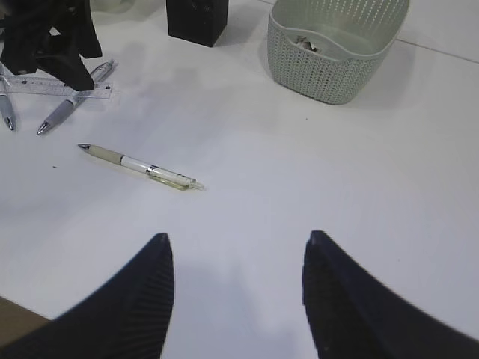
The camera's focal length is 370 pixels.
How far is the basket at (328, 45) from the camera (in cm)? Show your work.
Actual size ≈ 14.6 cm
Edge pixels: (268, 52), (387, 52)
Size in the image = 387 - 268 = 119 px
Depth = focal length * actual size / size in the image = 370 * 14.6 / 119 = 45.4 cm
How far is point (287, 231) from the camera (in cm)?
37.6
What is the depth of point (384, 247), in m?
0.375
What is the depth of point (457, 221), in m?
0.403
